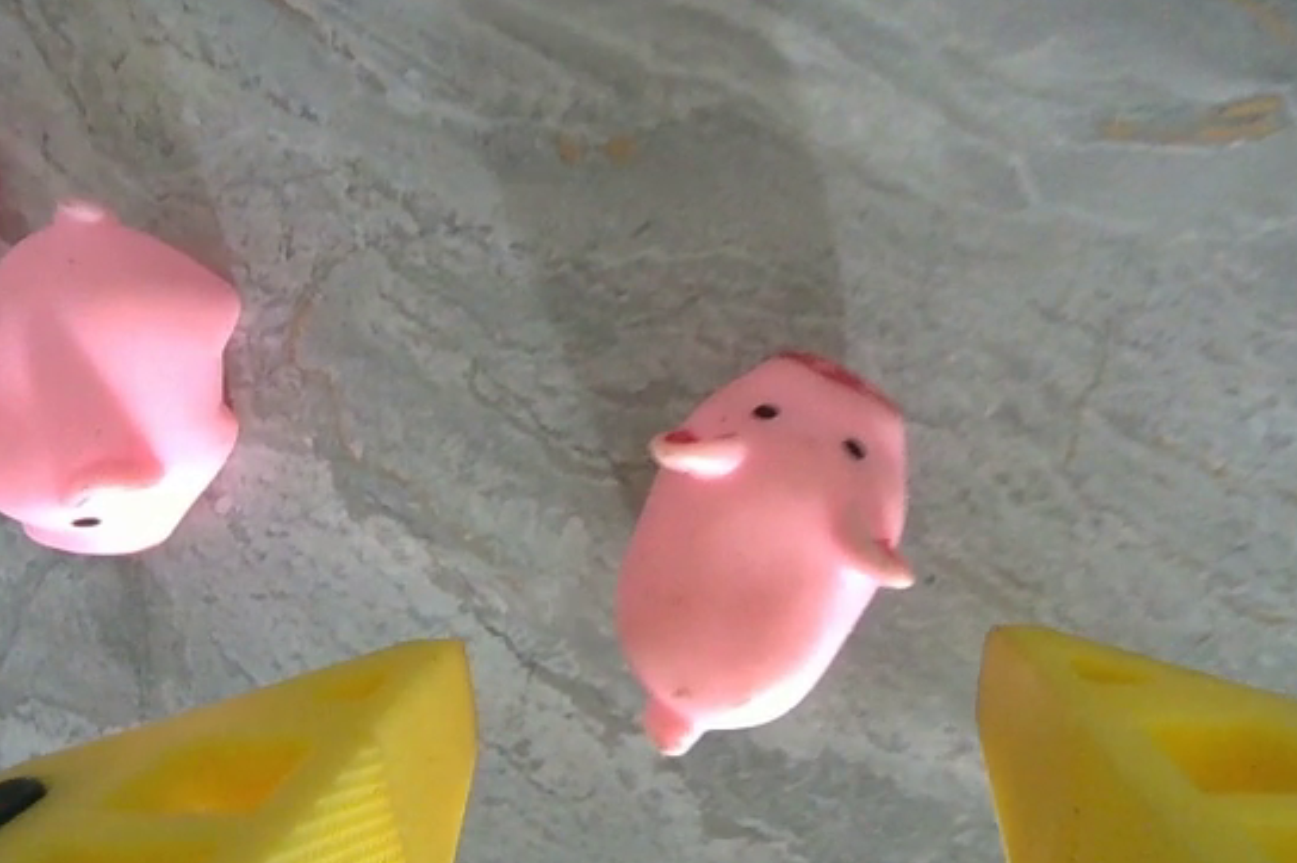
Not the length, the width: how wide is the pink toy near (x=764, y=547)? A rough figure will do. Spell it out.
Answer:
three centimetres
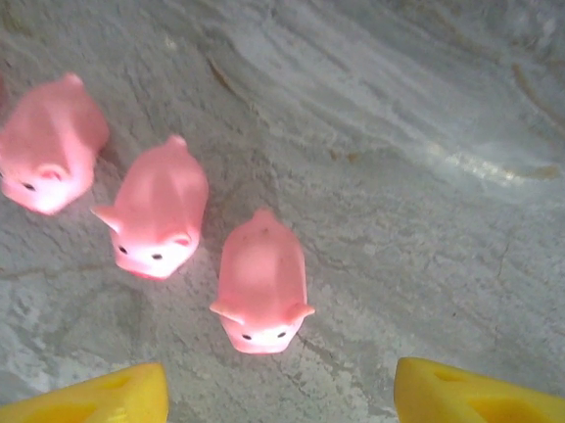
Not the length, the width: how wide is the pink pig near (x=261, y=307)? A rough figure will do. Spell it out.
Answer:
three centimetres
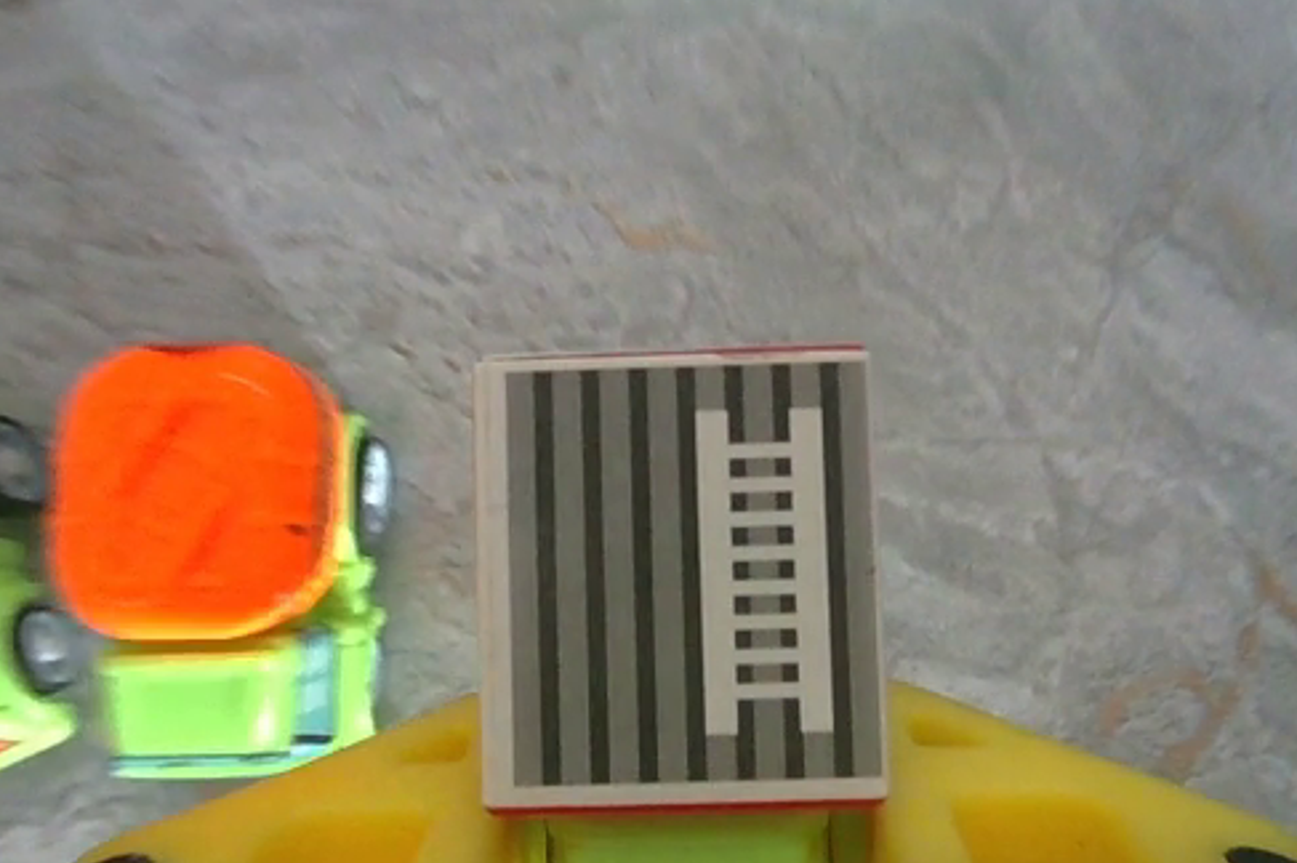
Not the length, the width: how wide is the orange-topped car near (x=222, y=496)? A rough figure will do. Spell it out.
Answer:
four centimetres
